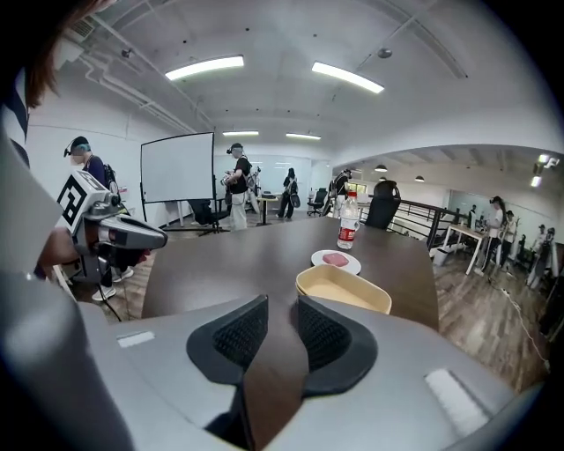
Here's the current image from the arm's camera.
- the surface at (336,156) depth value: 194 in
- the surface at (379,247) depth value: 21 in
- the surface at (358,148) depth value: 142 in
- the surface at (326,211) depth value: 117 in
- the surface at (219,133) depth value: 164 in
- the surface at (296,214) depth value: 195 in
